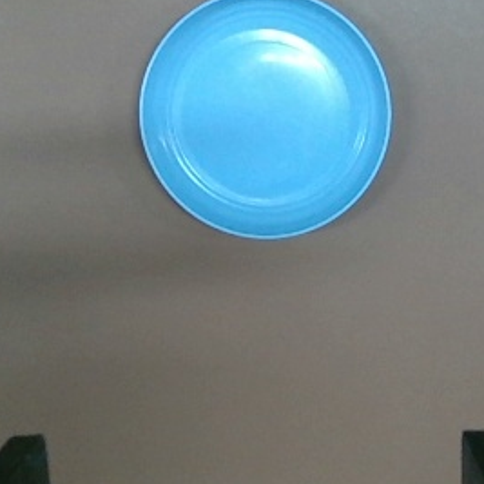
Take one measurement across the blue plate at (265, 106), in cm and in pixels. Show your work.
True size ≈ 19.8 cm
Edges: (140, 114), (390, 114)
Apparent size = 390 − 140 = 250 px
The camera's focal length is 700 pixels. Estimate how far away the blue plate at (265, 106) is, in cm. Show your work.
Distance from the camera = focal length × true size ÷ apparent size = 700 × 19.8 ÷ 250 = 55.4 cm
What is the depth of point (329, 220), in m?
0.567
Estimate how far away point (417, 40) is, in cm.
56.6
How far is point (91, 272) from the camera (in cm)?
60.0
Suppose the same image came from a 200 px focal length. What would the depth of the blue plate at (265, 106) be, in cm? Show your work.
Distance from the camera = focal length × true size ÷ apparent size = 200 × 19.8 ÷ 250 = 15.8 cm
